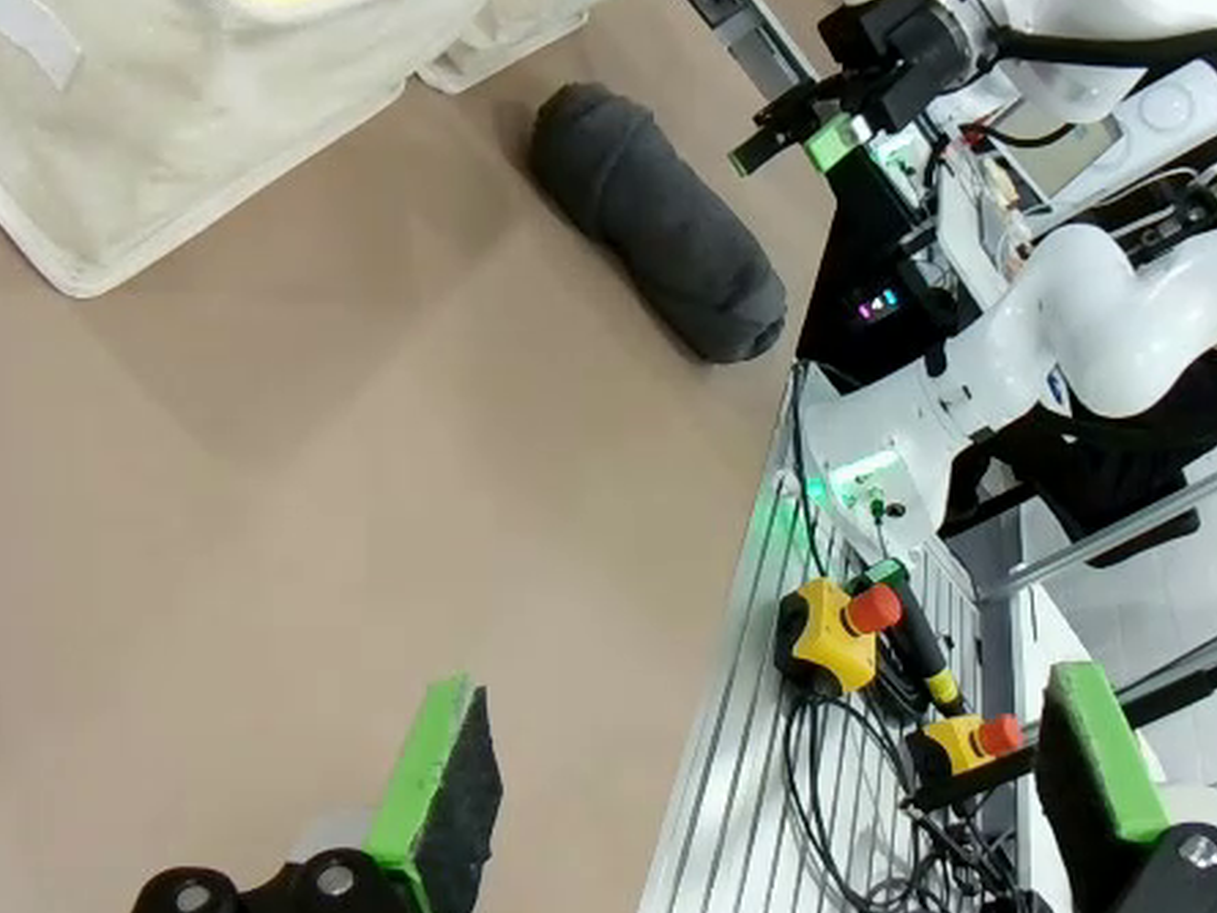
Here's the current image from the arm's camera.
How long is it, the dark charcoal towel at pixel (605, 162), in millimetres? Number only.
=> 213
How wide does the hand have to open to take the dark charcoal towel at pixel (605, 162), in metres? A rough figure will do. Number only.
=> 0.07
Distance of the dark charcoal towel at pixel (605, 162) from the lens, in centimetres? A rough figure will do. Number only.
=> 58
